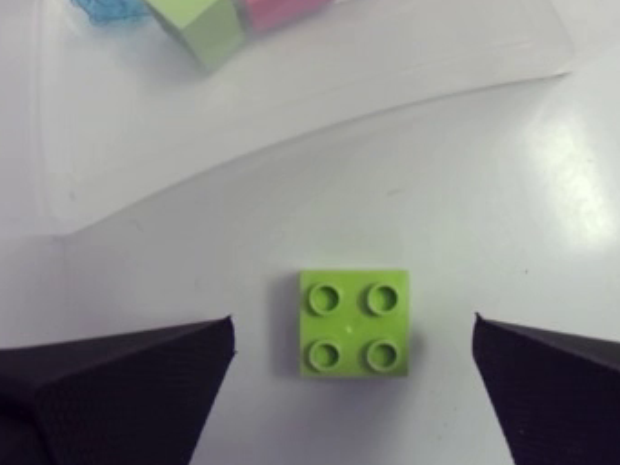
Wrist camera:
Input: Tell me how far into the scene the spot at pixel (135, 355) sits, measured from the camera.
Output: 6.8 centimetres
Input: What's the range from the camera to the spot at pixel (524, 287)?
Output: 12.7 centimetres
Input: Guess how far the spot at pixel (270, 304) is from the lens.
Output: 13.5 centimetres
Input: So how far away from us is the spot at pixel (435, 396) in this picture?
Output: 12.7 centimetres
Input: Give an estimate of the distance between the spot at pixel (237, 427) and the spot at pixel (135, 355).
Output: 8.1 centimetres
